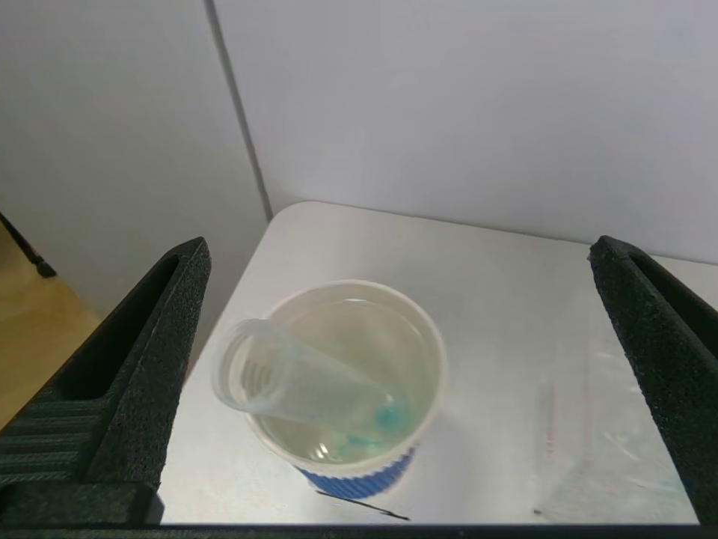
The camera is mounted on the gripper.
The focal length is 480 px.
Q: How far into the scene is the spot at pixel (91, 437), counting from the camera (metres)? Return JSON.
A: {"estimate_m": 0.069}
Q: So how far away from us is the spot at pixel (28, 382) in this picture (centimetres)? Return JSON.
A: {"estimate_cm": 121.8}
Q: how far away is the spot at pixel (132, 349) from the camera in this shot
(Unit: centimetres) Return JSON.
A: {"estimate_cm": 8.6}
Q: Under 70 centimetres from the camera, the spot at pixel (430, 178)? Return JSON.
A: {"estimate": true}
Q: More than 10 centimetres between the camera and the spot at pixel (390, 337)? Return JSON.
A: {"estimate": true}
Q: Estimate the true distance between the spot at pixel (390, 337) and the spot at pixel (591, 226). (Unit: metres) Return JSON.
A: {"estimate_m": 0.190}
